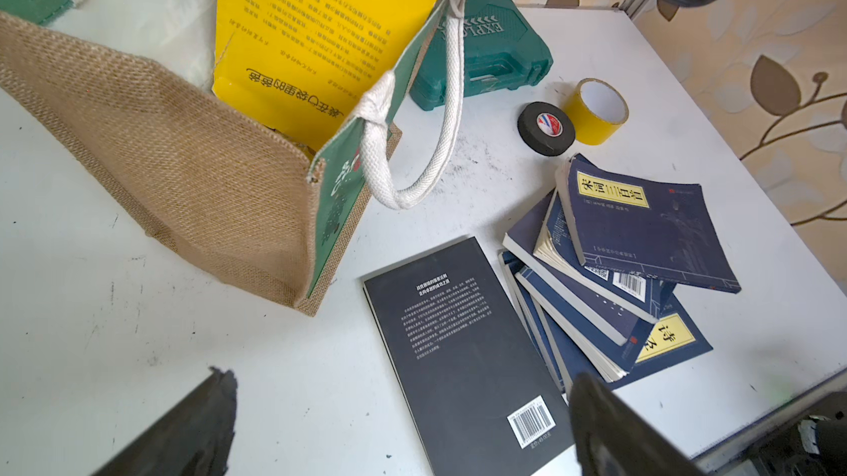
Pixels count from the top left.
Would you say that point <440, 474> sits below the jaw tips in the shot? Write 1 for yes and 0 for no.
1.
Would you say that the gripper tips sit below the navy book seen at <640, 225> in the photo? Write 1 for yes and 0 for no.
1.
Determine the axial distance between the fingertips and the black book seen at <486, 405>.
0.143m along the approach axis.
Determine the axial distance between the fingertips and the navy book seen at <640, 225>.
0.271m along the approach axis.
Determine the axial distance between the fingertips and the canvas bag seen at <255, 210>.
0.091m along the approach axis.
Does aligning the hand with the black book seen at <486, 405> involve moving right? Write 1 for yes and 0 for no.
1
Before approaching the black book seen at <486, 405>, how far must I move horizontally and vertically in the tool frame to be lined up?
It's 0.080m right and 0.222m down.
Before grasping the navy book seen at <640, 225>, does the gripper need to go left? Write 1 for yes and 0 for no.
0
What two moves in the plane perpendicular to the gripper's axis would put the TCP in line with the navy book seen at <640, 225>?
Shift 0.274m right and 0.110m down.
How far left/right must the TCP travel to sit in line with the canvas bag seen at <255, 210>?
Around 0.076m left.
